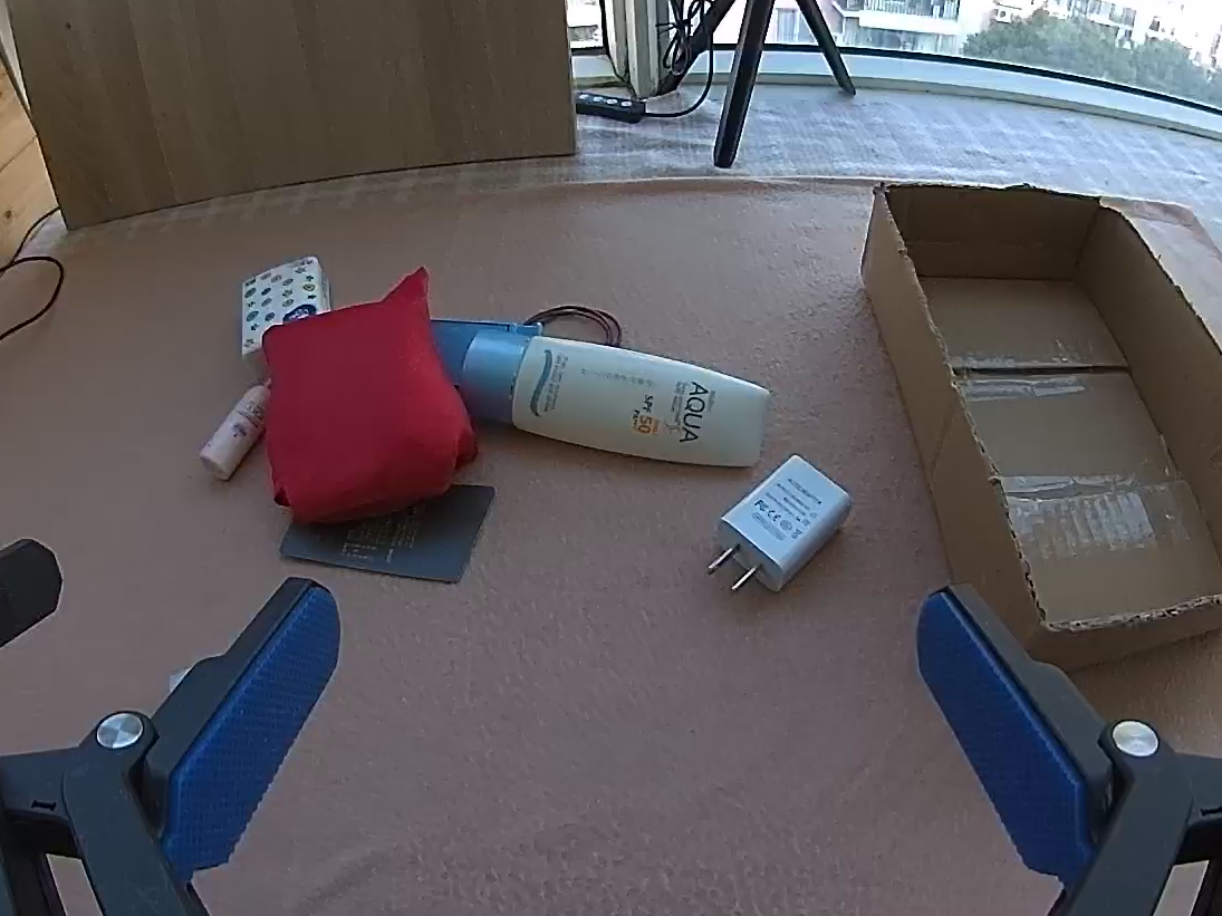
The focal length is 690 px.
[request] To reach the red pouch, does the cardboard box located at <1108, 481> need to go left or right, judging by the image?
[reply] Left.
[request] in this photo, which way does the red pouch have to slide to end up at the white AQUA sunscreen bottle: right or left?
[reply] Right.
[request] Is a finger opening of 30 millimetres wide enough for the white AQUA sunscreen bottle?
[reply] No.
[request] Taking the cardboard box located at <1108, 481> as reference, does the dark card lie to the right or left of it in the picture?
[reply] Left.
